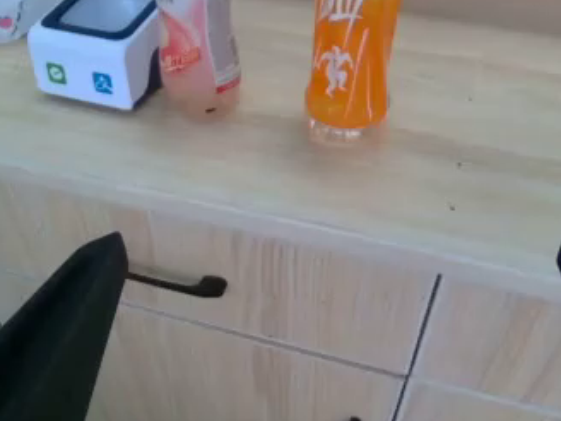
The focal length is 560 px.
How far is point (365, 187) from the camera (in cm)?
44.2
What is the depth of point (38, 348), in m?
0.090
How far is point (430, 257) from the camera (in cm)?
39.7
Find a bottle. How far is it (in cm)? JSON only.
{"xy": [202, 29], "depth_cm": 42.3}
